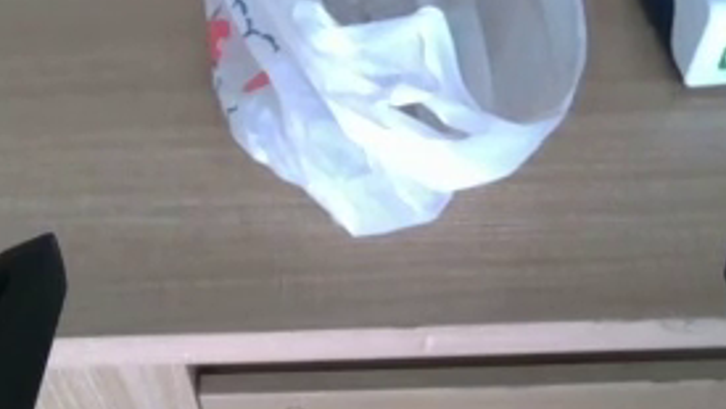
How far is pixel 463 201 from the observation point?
18.08 inches

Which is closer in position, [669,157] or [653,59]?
[669,157]

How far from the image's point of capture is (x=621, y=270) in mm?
436

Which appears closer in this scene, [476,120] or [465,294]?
[476,120]

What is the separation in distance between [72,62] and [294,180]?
171 millimetres

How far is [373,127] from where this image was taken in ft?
1.213

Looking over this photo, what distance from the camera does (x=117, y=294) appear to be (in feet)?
1.345

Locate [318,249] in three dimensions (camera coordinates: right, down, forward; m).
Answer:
(-0.022, 0.023, 0.433)

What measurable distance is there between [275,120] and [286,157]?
19 mm

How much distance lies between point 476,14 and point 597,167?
119 millimetres

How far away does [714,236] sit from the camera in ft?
1.486

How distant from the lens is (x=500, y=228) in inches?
17.66

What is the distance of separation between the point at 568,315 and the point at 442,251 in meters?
0.068

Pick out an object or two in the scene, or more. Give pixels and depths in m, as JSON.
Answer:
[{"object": "shopping bag", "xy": [392, 30], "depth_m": 0.350}]

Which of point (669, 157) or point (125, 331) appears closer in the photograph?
point (125, 331)

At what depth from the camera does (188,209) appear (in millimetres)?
445

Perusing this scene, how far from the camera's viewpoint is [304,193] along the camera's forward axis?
17.92 inches

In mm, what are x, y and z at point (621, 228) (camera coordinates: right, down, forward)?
(131, 14, 453)
